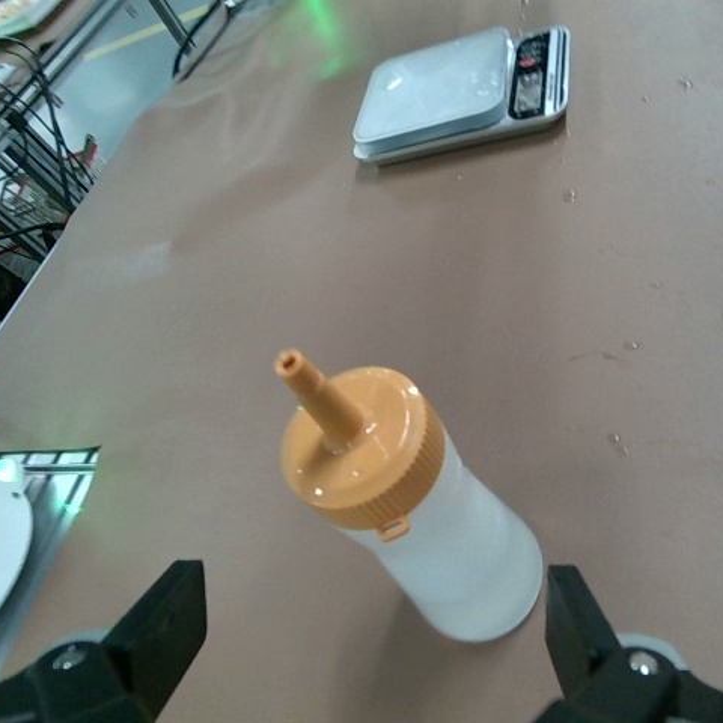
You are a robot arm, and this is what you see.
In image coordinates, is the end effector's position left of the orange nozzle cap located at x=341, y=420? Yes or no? no
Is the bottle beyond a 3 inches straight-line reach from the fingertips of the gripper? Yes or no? no
